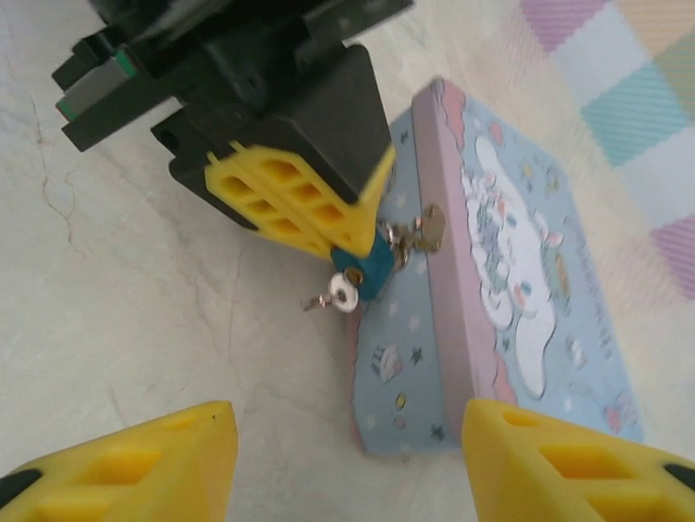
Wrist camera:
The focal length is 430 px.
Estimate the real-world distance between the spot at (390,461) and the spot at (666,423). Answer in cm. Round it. 28 centimeters
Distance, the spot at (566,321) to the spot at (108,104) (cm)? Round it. 21 centimeters
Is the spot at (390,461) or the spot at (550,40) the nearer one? The spot at (390,461)
